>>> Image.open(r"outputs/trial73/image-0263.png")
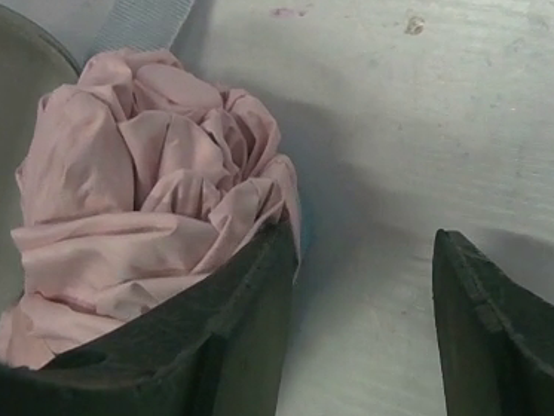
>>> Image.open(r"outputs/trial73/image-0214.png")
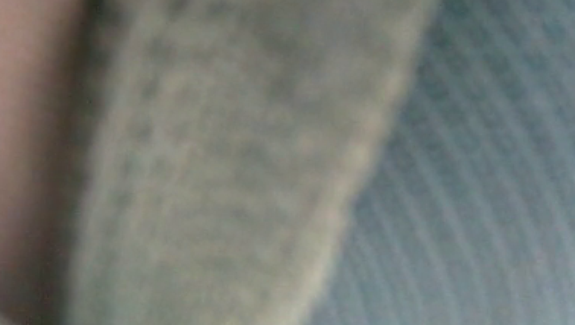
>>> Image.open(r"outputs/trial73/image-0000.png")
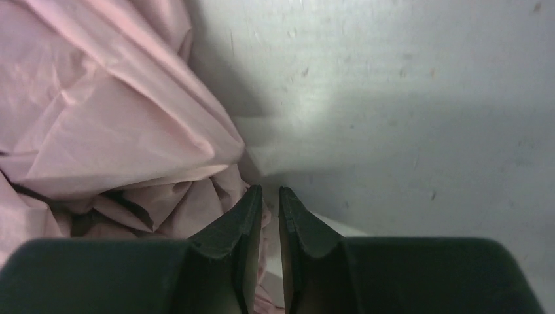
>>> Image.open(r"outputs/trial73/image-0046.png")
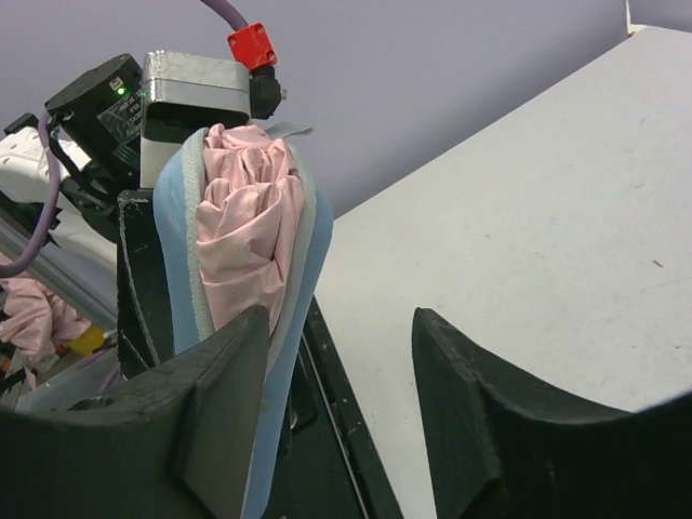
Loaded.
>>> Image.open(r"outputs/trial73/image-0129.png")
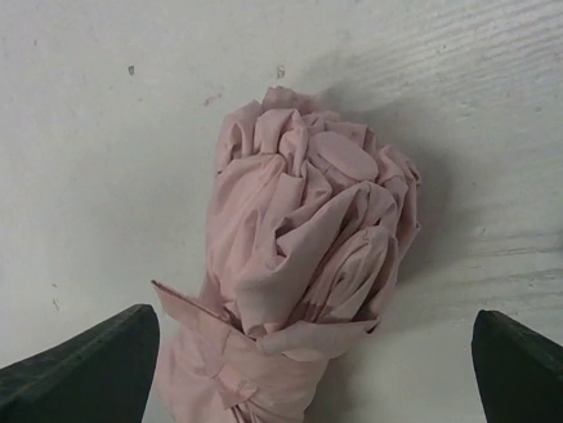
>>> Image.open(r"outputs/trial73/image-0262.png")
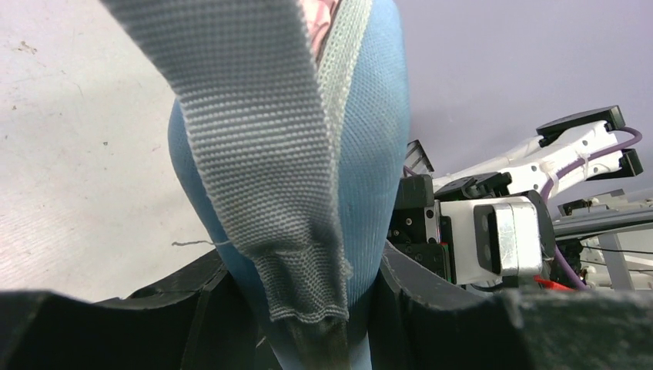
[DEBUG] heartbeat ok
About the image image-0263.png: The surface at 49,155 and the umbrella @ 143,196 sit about 2.5 centimetres from each other.
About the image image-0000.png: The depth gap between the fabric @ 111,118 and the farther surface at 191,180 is 2.6 centimetres.
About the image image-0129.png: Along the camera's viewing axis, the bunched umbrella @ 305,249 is 15.5 centimetres out.
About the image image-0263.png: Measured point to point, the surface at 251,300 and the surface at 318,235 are 9.2 centimetres apart.
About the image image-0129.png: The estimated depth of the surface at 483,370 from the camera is 13.2 centimetres.
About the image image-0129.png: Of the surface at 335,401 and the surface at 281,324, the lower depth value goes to the surface at 281,324.
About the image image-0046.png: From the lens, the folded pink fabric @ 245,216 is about 13.9 centimetres away.
